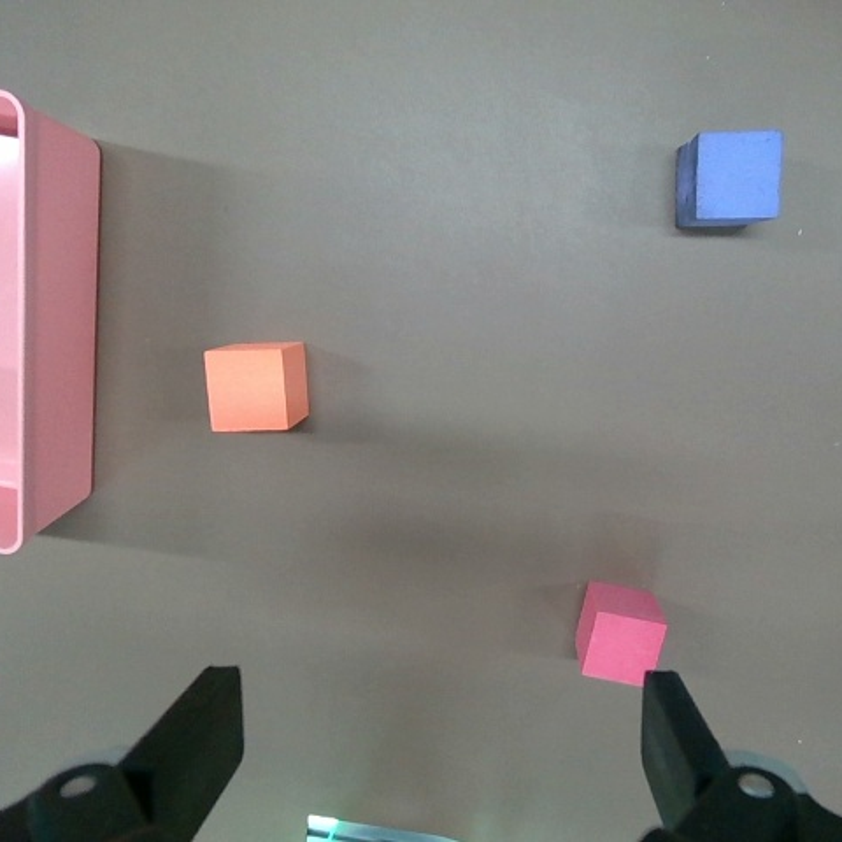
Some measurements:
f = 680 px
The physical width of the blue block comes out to 2.8 inches.
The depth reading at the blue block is 18.6 inches.
